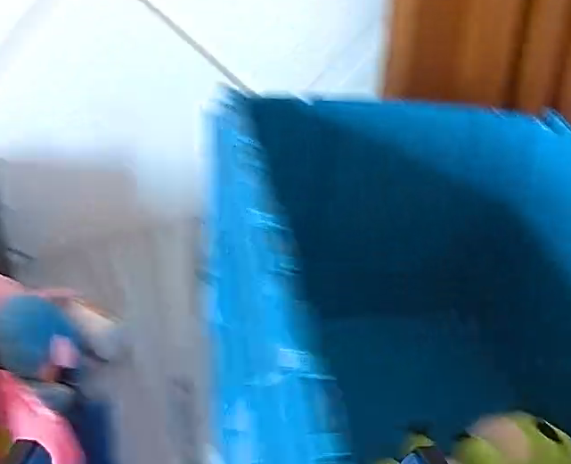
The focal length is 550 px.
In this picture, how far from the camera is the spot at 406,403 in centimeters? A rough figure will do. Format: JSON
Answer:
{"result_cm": 59}
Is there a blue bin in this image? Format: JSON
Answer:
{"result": true}
